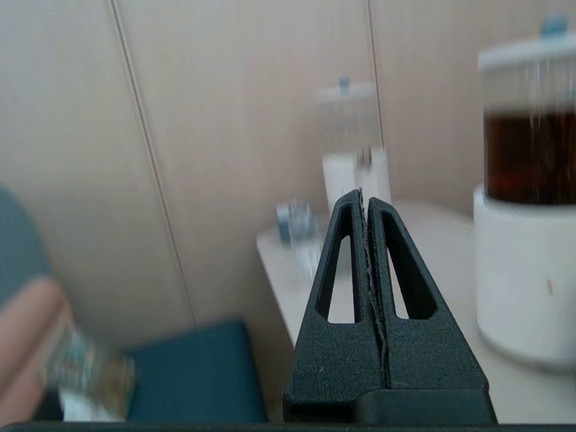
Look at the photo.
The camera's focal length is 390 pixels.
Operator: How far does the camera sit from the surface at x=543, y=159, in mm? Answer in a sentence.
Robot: The depth of the surface at x=543, y=159 is 481 mm.
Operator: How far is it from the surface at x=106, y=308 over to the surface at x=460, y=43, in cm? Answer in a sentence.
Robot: A string stretched from the surface at x=106, y=308 to the surface at x=460, y=43 would measure 177.0 cm.
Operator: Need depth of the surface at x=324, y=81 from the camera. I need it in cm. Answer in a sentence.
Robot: The distance between the lens and the surface at x=324, y=81 is 149.3 cm.
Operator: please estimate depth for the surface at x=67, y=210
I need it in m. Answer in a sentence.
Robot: The depth of the surface at x=67, y=210 is 1.416 m.
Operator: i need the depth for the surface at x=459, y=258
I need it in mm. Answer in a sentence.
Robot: Measured from the camera, the surface at x=459, y=258 is 973 mm away.
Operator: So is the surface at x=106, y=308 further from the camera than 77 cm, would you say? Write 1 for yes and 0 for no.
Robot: 1
